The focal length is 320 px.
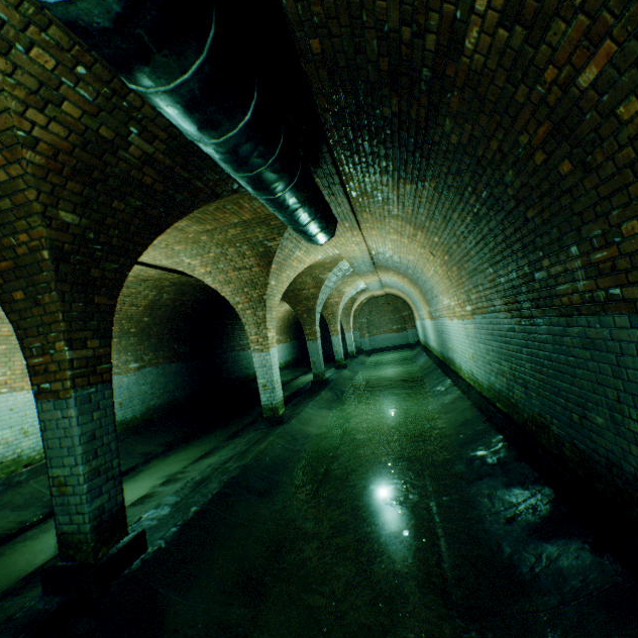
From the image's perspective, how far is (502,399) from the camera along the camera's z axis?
17.5 feet

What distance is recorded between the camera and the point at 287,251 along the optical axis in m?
7.44

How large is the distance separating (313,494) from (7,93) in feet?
17.7

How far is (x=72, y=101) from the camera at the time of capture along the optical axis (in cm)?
245

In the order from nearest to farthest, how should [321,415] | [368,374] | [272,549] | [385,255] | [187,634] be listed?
1. [187,634]
2. [272,549]
3. [321,415]
4. [385,255]
5. [368,374]

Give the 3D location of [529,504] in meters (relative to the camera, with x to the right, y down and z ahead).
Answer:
(2.23, 1.96, 3.43)

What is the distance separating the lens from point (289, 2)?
228 centimetres

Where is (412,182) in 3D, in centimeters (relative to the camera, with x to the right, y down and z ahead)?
(133, -195, 459)

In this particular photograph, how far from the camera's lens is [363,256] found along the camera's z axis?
34.4 feet

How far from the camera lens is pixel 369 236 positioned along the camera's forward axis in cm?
852

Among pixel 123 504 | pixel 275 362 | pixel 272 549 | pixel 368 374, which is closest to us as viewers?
pixel 123 504

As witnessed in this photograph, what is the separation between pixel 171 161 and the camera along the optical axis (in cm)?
344

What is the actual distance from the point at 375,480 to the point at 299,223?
13.7ft

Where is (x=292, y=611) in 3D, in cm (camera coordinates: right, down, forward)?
(-25, 271, 300)

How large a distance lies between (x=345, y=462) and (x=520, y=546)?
3478 millimetres

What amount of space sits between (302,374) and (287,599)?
1871cm

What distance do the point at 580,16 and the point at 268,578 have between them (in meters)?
4.79

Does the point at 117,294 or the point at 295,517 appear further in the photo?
the point at 295,517

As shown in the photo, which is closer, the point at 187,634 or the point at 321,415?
the point at 187,634

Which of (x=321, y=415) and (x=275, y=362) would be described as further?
(x=321, y=415)

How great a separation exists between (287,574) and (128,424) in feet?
26.6

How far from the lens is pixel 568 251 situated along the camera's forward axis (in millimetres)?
2536

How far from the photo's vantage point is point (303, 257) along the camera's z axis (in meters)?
8.48
